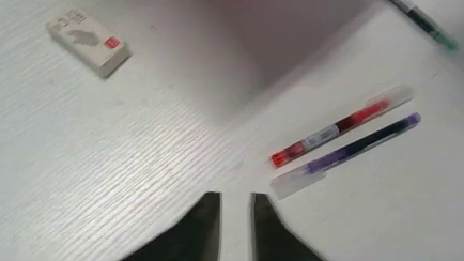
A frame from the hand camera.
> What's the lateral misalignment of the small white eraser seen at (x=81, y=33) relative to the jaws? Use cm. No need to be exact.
Should be 12 centimetres left.
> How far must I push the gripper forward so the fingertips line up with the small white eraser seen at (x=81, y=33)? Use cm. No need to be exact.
19 centimetres forward.
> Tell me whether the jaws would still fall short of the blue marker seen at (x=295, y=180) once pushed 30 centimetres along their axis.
No
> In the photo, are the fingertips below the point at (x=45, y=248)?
No.
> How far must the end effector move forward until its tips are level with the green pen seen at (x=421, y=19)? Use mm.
262 millimetres forward.
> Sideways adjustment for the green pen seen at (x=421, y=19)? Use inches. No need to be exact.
Looks like 6 inches right.
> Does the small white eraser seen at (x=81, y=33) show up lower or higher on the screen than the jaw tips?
The small white eraser seen at (x=81, y=33) is higher in the picture.
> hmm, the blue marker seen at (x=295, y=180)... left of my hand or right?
Hmm, right.
